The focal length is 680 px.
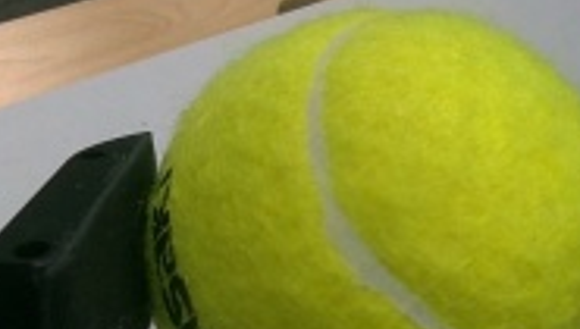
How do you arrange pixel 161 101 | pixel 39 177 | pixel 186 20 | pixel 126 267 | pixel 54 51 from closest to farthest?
pixel 126 267 → pixel 39 177 → pixel 161 101 → pixel 54 51 → pixel 186 20

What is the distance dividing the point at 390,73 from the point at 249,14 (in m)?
0.412

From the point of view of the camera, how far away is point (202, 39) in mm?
459

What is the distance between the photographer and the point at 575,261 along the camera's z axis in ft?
0.263

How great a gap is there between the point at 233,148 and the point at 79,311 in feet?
0.087

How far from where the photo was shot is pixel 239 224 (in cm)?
8.1

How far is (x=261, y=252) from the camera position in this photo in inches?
3.12

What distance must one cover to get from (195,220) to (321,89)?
0.074ft

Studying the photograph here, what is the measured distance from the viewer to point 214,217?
8.4 centimetres

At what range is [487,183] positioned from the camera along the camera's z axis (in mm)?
78

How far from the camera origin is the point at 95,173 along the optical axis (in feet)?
0.320

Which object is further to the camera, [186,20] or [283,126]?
[186,20]

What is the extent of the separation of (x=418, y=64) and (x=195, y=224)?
0.034 meters

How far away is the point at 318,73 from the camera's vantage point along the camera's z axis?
0.086 metres

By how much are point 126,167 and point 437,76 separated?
4.6 centimetres

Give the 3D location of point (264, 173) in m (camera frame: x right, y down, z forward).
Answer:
(-0.003, 0.001, 0.081)

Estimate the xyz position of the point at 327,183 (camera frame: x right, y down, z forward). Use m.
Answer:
(0.004, 0.002, 0.078)

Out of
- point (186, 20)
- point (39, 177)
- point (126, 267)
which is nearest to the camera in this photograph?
point (126, 267)

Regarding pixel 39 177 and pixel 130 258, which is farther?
pixel 39 177

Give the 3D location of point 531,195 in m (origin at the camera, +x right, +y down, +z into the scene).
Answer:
(0.029, 0.004, 0.079)

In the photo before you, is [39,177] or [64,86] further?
[64,86]

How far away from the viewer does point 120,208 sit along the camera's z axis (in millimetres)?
96
